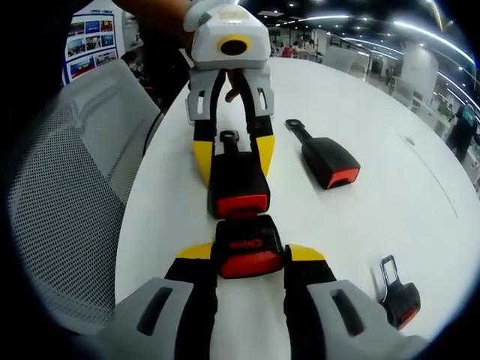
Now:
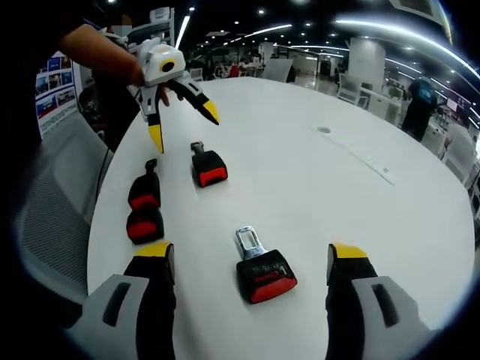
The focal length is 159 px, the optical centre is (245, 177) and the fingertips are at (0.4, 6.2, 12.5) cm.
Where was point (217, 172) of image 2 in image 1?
[351, 174]
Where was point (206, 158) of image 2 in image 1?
[332, 149]
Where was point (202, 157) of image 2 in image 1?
[326, 146]
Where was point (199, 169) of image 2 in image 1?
[329, 164]
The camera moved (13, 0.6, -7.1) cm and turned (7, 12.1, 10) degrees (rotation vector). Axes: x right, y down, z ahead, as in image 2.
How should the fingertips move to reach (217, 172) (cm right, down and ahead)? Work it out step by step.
Match in image 1: (351, 174)
Lens distortion: too large to triangulate
Depth: about 25.2 cm
Right of the camera = (x - centre x) * depth / focal length = (217 - 245) * 25.2 / 159 = -4.4 cm
Down from the camera = (y - centre y) * depth / focal length = (172 - 177) * 25.2 / 159 = -0.8 cm
Offset = (right, down, depth) - fingertips = (-4.4, -0.8, 25.2) - (0.4, 6.2, 12.5) = (-4.8, -7.0, 12.7) cm
Between the fingers? no
